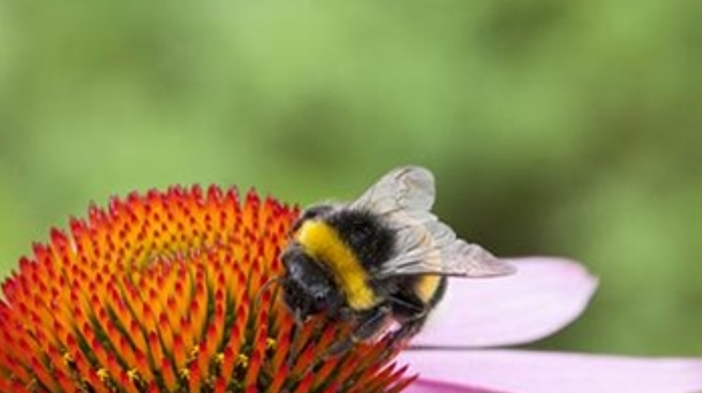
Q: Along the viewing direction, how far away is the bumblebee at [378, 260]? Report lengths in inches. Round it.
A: The bumblebee at [378, 260] sits about 11 in away.
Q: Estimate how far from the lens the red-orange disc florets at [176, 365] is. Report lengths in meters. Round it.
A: I'd say 0.27 m.
